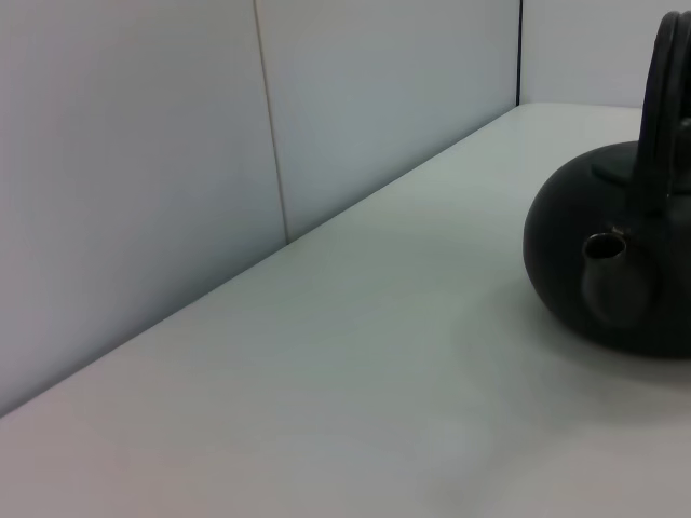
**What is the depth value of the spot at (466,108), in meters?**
0.688 m.

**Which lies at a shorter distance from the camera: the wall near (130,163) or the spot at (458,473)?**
The spot at (458,473).

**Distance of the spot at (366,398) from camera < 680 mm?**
Yes.

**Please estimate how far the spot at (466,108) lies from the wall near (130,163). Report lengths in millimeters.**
409 mm.

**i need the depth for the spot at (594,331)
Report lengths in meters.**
0.326 m.

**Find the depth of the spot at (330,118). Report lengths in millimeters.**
517 mm.

